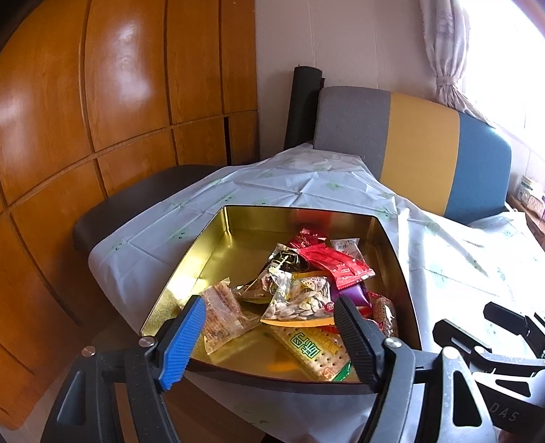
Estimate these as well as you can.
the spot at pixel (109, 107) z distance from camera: 0.532 meters
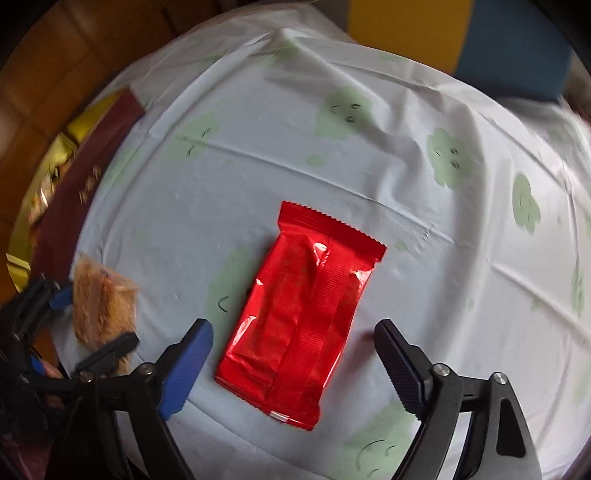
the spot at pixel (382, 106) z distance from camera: 0.169 meters
